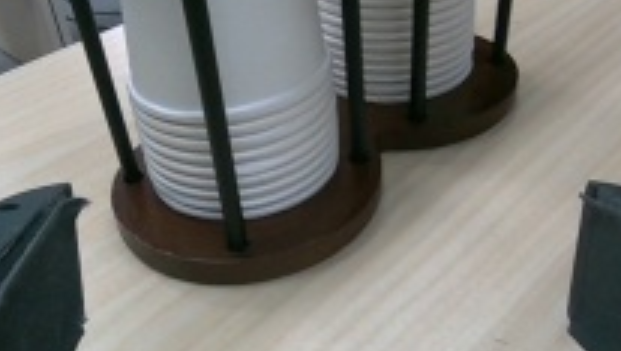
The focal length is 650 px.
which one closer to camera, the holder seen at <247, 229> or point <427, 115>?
holder seen at <247, 229>
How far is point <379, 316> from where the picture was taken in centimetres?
21.0
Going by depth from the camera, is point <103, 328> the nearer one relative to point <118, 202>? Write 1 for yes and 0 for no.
1
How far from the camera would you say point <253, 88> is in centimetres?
20.6
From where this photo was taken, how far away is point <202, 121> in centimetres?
20.8
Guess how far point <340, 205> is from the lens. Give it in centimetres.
23.7
